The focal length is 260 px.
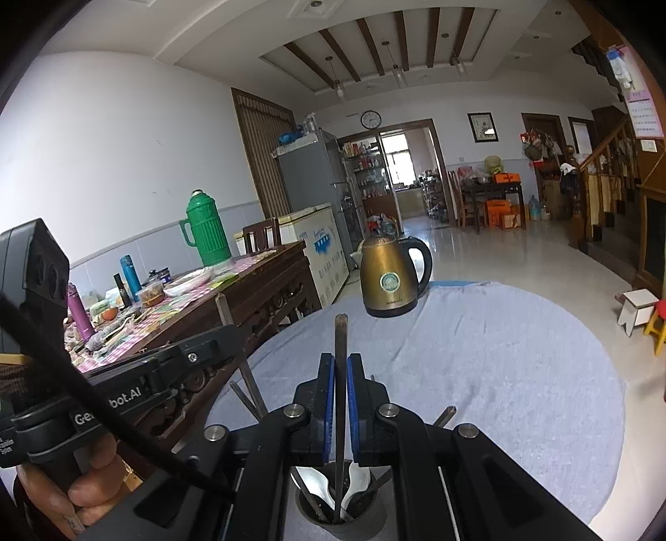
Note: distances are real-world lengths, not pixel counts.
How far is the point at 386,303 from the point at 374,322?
62 mm

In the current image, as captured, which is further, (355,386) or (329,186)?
(329,186)

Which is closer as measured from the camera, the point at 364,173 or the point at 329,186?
the point at 329,186

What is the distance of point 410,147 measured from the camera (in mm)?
4063

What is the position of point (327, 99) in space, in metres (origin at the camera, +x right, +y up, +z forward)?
(-0.159, 3.325, 3.460)

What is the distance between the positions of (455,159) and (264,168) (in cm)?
327.0

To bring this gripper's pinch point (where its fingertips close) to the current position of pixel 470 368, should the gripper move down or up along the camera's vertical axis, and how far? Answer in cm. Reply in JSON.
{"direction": "down", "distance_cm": 10.5}

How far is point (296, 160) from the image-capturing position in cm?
278.6

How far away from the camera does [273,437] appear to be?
0.066 meters

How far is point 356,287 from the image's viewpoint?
2.667 m

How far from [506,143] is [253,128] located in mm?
4193

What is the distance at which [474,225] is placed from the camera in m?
3.866

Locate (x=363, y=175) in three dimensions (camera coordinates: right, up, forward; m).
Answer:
(0.481, 2.165, 4.355)

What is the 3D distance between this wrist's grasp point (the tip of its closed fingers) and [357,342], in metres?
0.492

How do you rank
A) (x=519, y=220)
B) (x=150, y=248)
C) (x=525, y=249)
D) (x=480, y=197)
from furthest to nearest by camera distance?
1. (x=480, y=197)
2. (x=519, y=220)
3. (x=525, y=249)
4. (x=150, y=248)

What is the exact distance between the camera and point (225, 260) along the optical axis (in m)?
0.929

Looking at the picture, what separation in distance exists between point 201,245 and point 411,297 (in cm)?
78.1

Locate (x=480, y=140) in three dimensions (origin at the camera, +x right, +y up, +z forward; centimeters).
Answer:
(256.3, 272.3, 342.4)

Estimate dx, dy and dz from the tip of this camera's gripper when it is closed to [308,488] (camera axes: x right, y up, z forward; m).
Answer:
(-0.030, -0.161, 0.074)

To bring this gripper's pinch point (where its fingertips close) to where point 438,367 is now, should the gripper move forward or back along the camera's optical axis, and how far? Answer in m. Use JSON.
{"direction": "forward", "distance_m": 0.324}

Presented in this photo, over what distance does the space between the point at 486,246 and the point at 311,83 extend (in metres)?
3.362

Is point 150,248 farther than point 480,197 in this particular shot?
No

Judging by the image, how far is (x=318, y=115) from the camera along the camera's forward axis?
394.9 centimetres

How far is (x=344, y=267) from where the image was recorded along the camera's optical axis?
2.894m

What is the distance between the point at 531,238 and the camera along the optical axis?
2695mm

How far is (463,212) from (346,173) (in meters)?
2.112

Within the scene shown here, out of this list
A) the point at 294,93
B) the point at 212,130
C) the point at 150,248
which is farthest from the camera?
the point at 294,93
